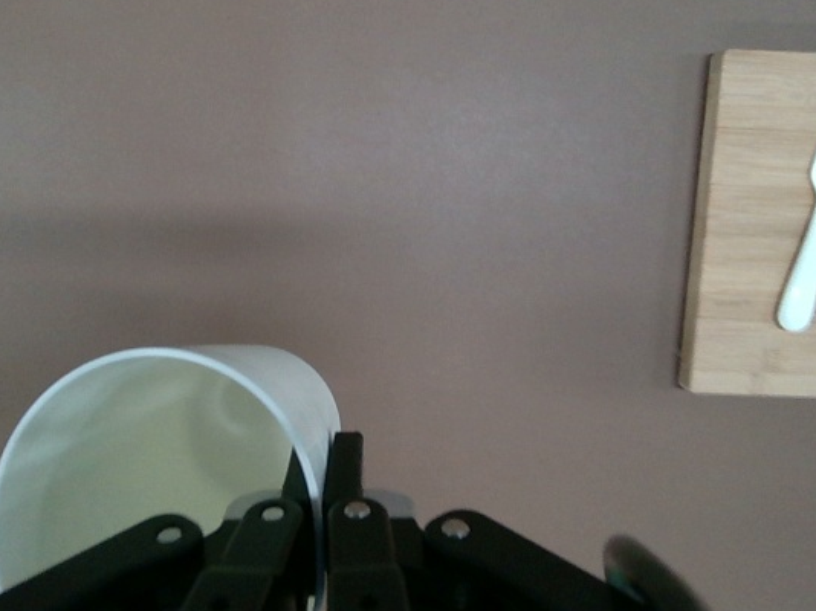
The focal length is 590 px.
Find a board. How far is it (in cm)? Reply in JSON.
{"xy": [769, 223], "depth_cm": 40.3}
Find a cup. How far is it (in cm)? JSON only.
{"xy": [156, 468], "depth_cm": 18.7}
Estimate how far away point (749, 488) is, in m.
0.436
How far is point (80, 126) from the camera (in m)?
0.396
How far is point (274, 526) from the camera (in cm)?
11.3
